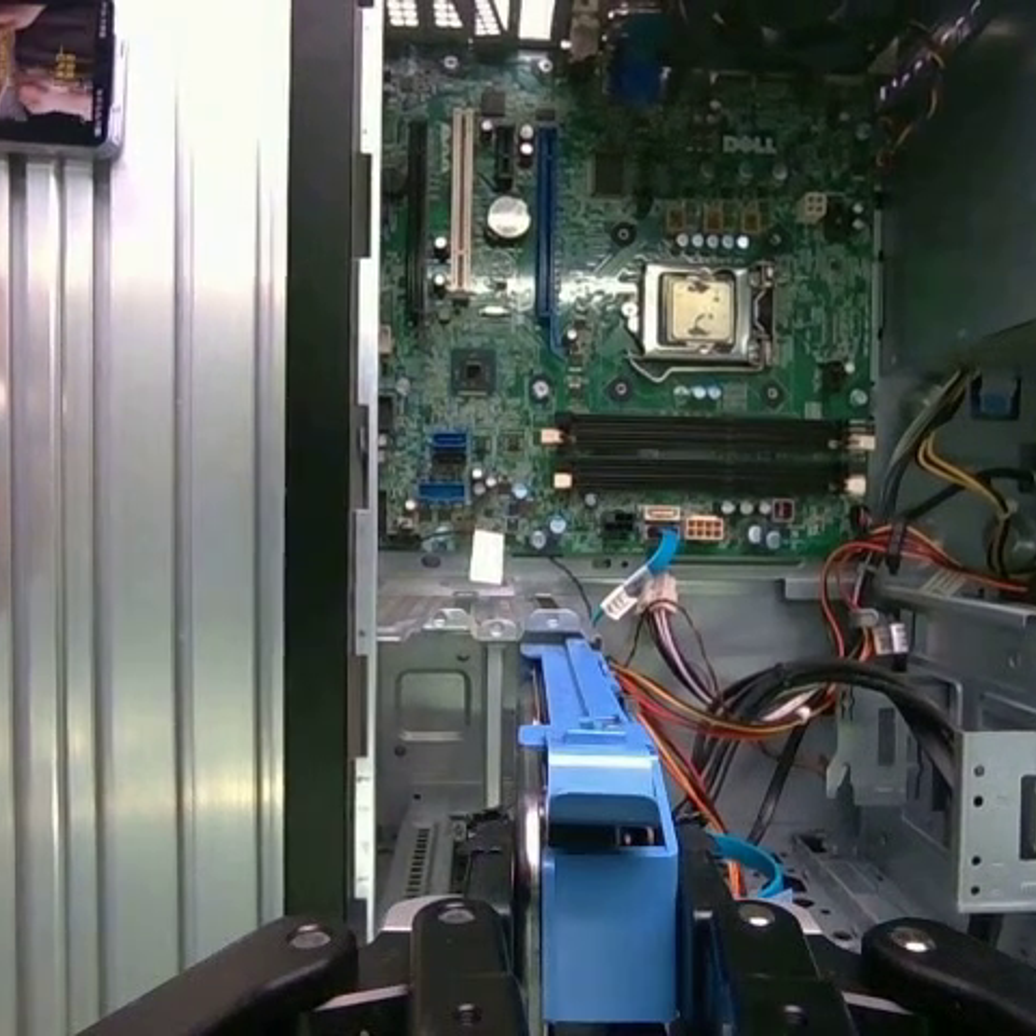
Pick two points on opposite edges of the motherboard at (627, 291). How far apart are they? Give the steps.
Real size ≈ 21.9 cm
Edge pixels: (621, 552), (632, 103)
Size in the image = √((632 − 621)² + (552 − 103)²) = 449 px
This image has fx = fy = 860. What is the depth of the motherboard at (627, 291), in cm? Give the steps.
Depth = focal length × real size / size in the image = 860 × 21.9 / 449 = 41.9 cm
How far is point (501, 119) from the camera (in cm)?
41.1
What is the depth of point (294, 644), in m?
0.26
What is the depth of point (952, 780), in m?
0.31
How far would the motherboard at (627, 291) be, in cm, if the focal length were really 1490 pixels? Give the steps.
Depth = focal length × real size / size in the image = 1490 × 21.9 / 449 = 72.7 cm
